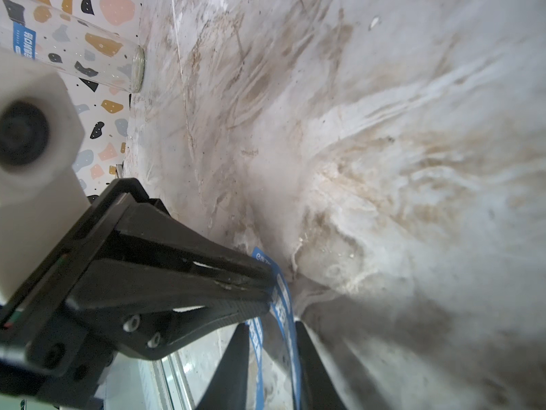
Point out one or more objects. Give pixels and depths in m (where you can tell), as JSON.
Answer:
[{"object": "strip", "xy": [282, 305], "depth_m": 0.115}, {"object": "clear corked bottle", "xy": [89, 53]}]

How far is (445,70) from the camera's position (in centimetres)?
7.0

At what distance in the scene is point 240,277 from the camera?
0.382 feet

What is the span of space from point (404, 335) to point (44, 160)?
126 mm

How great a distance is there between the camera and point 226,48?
17.2cm

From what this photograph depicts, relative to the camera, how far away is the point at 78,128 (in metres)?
0.077

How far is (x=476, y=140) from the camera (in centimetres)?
6.4

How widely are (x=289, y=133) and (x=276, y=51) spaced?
4.7cm

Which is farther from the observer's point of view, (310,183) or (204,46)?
(204,46)

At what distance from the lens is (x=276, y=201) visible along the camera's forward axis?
0.407 ft

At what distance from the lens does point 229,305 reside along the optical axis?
0.105m

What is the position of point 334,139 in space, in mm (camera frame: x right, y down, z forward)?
(26, -26, 98)

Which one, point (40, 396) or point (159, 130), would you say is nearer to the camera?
point (40, 396)

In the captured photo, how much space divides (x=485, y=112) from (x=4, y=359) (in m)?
0.168

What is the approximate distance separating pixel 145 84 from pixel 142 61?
4.3 cm

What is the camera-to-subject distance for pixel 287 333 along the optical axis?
112 mm

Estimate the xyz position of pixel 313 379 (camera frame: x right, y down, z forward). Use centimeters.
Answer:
(1.1, 4.6, 6.5)

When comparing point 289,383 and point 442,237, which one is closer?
point 442,237
